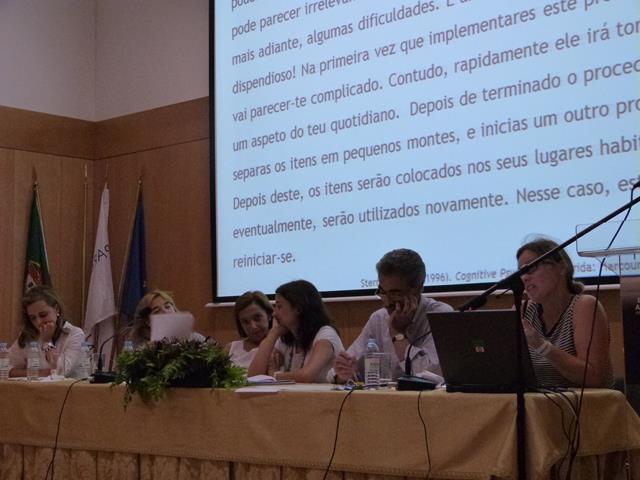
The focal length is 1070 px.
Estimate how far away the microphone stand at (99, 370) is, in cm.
539.4
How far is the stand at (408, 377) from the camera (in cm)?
412.0
